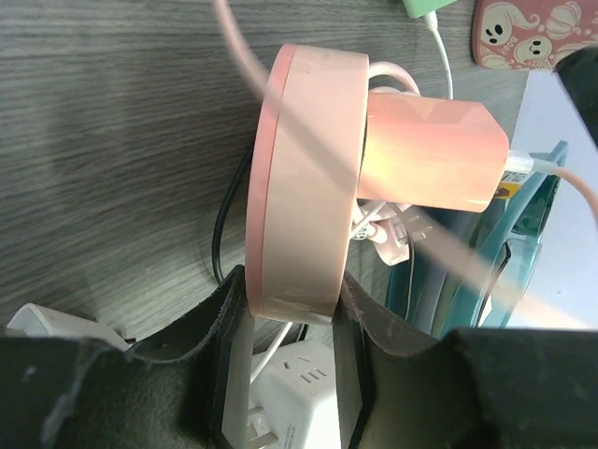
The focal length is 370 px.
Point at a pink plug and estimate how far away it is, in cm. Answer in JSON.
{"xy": [429, 150], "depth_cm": 11.0}
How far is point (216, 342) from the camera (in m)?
0.076
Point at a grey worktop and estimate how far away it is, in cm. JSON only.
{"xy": [102, 140], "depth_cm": 11.7}
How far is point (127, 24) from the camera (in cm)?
11.2
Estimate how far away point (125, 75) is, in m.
0.117
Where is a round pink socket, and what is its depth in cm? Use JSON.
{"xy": [299, 168], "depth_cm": 9.4}
